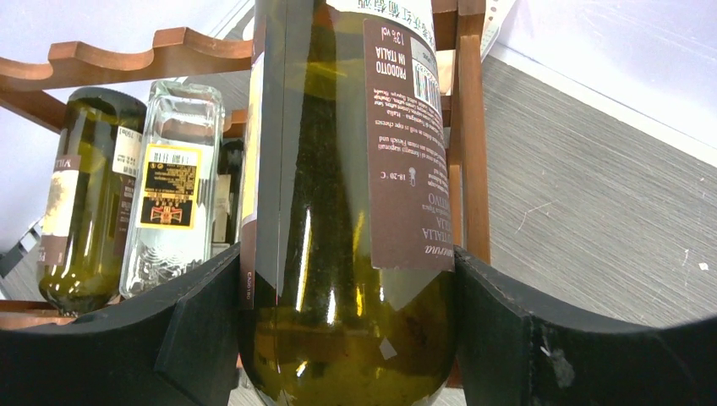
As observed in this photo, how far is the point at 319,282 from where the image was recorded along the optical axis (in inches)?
3.68

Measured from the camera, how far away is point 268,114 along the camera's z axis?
0.369 feet

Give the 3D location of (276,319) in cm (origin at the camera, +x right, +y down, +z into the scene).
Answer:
(-2.0, 2.9, 9.4)

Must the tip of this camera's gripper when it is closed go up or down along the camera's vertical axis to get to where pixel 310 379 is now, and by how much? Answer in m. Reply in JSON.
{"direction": "down", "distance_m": 0.024}

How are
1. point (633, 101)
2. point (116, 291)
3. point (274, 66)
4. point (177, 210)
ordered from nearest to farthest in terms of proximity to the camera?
point (274, 66) < point (177, 210) < point (116, 291) < point (633, 101)

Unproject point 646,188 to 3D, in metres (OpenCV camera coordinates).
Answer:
(0.329, -0.022, 0.407)

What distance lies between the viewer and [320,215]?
0.323 ft

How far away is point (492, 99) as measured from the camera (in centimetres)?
47.6

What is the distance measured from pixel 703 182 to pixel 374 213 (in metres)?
0.483

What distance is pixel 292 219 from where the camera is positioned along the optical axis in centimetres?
10.0

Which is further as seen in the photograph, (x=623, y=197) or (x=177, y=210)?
(x=623, y=197)

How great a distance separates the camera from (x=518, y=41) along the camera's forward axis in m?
0.485

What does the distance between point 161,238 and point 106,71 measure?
141mm

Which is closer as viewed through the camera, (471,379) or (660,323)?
(471,379)

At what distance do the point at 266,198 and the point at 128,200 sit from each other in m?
0.314

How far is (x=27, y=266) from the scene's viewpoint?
0.555 m

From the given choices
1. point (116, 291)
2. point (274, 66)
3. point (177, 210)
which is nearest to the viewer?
point (274, 66)

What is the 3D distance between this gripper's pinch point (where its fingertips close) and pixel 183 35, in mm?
212

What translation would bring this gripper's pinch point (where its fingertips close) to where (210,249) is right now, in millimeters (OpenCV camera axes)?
(-124, 19, 175)

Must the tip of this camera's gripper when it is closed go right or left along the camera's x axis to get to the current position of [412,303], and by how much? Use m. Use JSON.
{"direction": "right", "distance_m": 0.018}

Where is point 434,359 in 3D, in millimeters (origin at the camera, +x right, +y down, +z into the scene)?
(22, 41, 99)

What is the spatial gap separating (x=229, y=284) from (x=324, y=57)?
76 mm

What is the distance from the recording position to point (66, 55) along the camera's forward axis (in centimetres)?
27.8

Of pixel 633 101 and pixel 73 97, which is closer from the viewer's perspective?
pixel 73 97

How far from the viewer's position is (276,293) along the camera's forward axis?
0.315 ft

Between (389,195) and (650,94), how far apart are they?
478 millimetres

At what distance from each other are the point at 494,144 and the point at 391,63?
0.383 m
